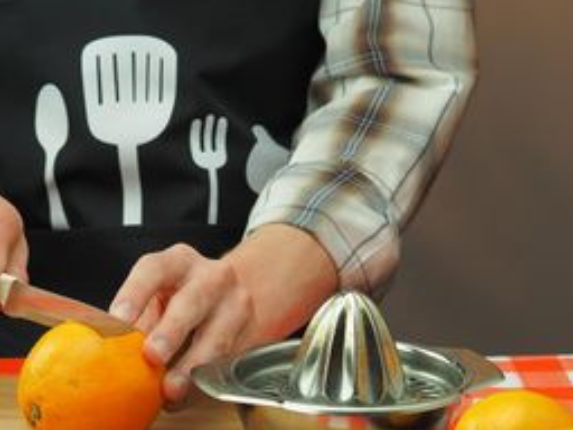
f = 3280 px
Find the distance between the stainless steel juicer bowl located at [345, 397] and the knife located at [52, 307]. Round it. Answer in a sentence.
The stainless steel juicer bowl located at [345, 397] and the knife located at [52, 307] sit about 0.2 metres from each other.
Find the distance between pixel [318, 218] and the orange being cut located at [88, 390]. Round it. Answer in a sentence.
Pixel [318, 218] and the orange being cut located at [88, 390] sit about 0.4 metres from each other.
Find the distance between pixel [34, 36] and pixel [307, 119]. Round it. Tell me briefly.
Pixel [34, 36] and pixel [307, 119] sit about 0.2 metres from each other.
Check the photo: how much farther is pixel [34, 36] than the knife located at [52, 307]? Round it. Answer in a sentence.
Compared with the knife located at [52, 307], pixel [34, 36] is farther from the lens by 0.4 metres.
Quick one: pixel [307, 119] or the orange being cut located at [88, 390], which is farther out from the camera? Answer in a sentence.
Measured from the camera, the farther of the orange being cut located at [88, 390] and pixel [307, 119] is pixel [307, 119].
Can you tell how far the stainless steel juicer bowl located at [345, 397] is from the camera? Round it. Answer in a sentence.
The stainless steel juicer bowl located at [345, 397] is at a depth of 1.8 metres.
camera to pixel [318, 218] distance pls
Round it. Tell me briefly.
The depth of pixel [318, 218] is 2.1 metres.
What's the distance to pixel [408, 101] from the camera position? Round it. Tell me briefly.
Measured from the camera, pixel [408, 101] is 2.2 metres away.
